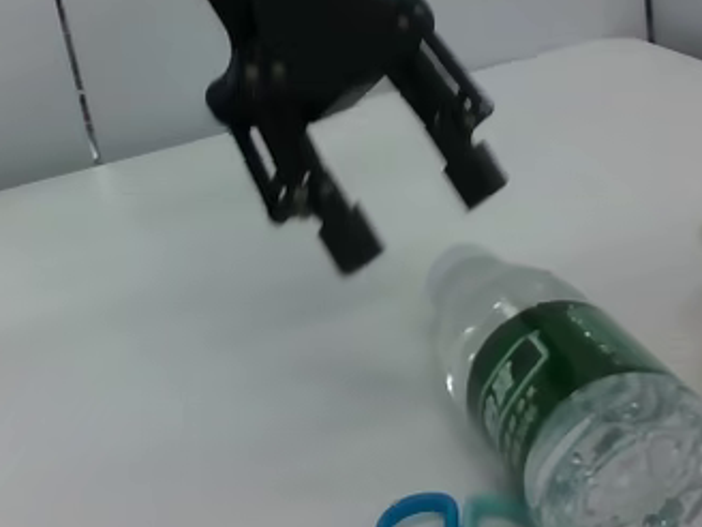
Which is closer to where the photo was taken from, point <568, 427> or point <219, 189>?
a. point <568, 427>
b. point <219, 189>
a
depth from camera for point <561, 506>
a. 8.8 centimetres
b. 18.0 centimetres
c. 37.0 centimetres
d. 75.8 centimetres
c
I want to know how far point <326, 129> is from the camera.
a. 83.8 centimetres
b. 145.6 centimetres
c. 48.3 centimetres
a
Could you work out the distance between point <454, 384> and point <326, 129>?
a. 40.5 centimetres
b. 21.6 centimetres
a
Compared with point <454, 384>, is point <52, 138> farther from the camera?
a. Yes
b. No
a
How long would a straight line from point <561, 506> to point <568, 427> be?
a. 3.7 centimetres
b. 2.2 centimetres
b
